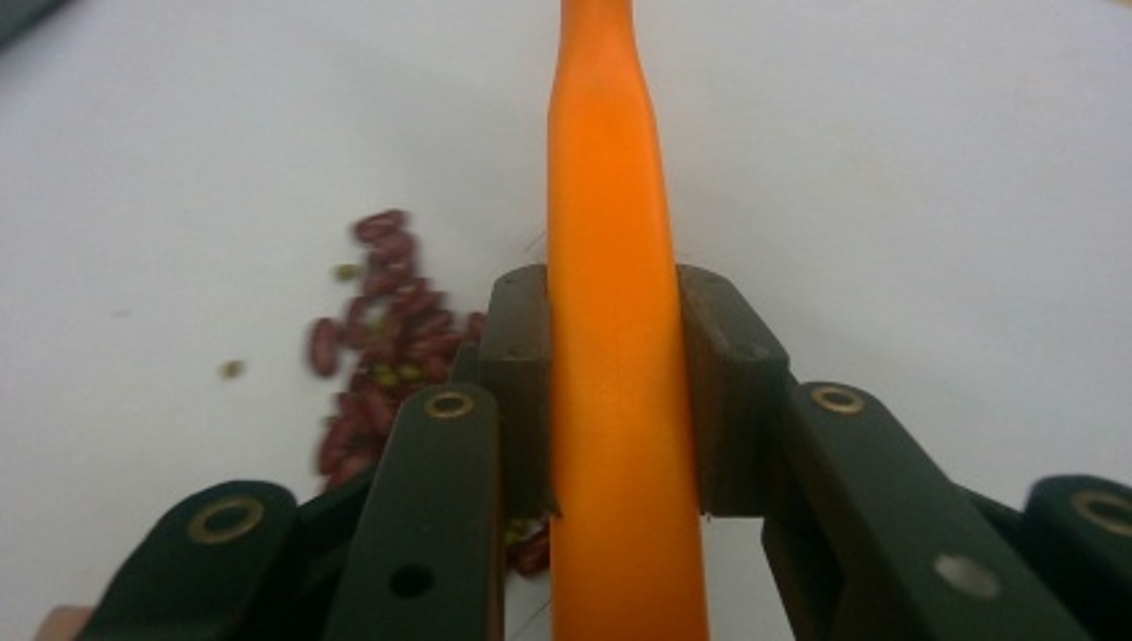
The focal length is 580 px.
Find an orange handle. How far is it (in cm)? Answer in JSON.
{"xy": [626, 562], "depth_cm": 7.5}
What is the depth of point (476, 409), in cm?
7.3
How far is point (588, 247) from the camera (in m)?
0.087
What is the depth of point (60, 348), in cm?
15.7
